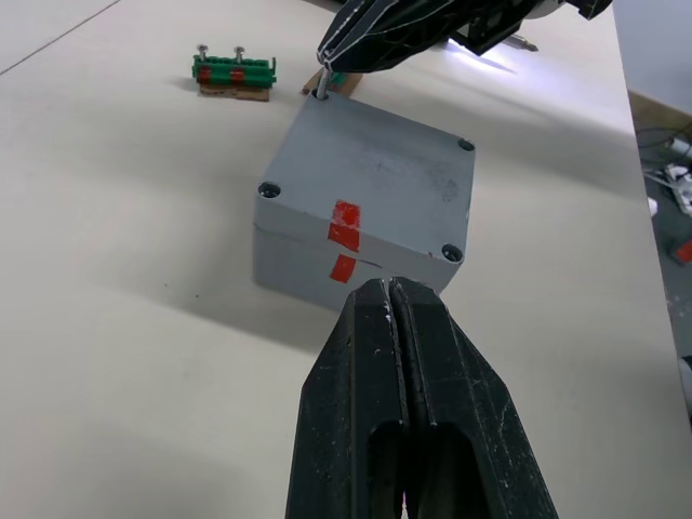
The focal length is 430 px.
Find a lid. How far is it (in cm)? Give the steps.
Location: (374, 186)
Edges: (277, 155), (468, 210)
Span in the image = sqrt((468 - 277)^2 + (210 - 155)^2) = 199 px
Real span ≈ 7.1 cm
Depth = focal length * real span / span in the image = 430 * 7.1 / 199 = 15.3 cm
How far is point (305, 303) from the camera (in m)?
0.173
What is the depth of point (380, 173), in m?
0.153
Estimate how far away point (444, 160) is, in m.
0.166
